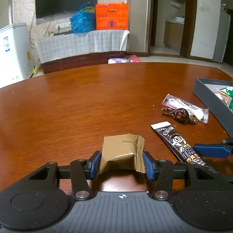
Depth to the spot at [114, 33], please. Give it in cm. A rough figure will do.
165 cm
What's the z-distance of the dark foil-wrapped candy at [181, 113] from the camera, in cm? A rough figure will do.
24 cm
Between the tube at [179, 143] and the brown table at [84, 107], which is nearer the lens?
The tube
Give me the range from the camera to the grey open box at [209, 95]. Give it in cm. A rough figure will do.
27 cm
